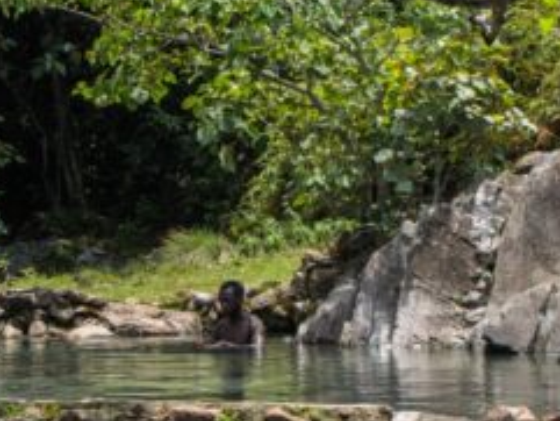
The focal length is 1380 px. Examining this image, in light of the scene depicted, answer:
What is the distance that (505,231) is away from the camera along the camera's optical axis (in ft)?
40.9

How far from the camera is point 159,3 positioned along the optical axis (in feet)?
34.3

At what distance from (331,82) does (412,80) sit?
75 cm

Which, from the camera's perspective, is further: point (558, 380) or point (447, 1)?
point (558, 380)

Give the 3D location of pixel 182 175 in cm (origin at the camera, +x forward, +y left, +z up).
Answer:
(2278, 160, 57)

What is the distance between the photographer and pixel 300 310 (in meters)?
14.4

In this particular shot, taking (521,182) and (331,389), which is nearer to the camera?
(331,389)

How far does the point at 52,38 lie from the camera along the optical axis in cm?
2201

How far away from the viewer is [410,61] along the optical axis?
13113mm

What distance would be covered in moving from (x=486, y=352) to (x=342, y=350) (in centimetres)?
130

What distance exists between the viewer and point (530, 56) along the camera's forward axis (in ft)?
52.2

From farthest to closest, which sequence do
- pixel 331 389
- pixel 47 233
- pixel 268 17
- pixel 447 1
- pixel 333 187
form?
pixel 47 233
pixel 333 187
pixel 268 17
pixel 331 389
pixel 447 1

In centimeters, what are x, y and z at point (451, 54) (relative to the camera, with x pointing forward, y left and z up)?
(1308, -155, 142)

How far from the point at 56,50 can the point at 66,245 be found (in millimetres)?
3232

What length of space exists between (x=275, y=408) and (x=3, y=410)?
1.32 m

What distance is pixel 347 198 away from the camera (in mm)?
14320

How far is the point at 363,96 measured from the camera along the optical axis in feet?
44.2

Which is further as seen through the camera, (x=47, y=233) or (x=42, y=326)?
(x=47, y=233)

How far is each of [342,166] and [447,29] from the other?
5.58 feet

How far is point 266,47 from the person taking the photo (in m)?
11.6

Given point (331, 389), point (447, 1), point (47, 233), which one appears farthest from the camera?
point (47, 233)

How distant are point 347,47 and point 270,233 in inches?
231

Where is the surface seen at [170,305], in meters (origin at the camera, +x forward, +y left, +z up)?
(15.87, 1.25, -1.10)
